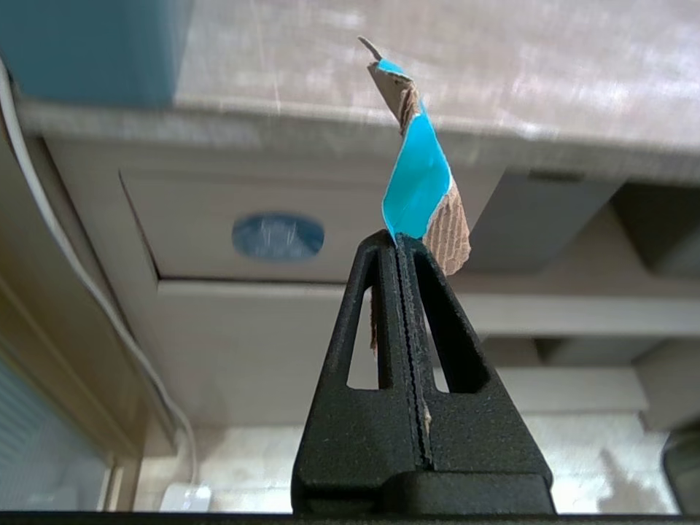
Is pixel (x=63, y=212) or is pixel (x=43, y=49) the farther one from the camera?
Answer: pixel (x=63, y=212)
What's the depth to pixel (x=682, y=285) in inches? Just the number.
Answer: 34.1
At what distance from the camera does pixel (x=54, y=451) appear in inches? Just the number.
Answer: 24.1
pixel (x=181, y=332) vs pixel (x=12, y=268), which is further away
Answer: pixel (x=181, y=332)
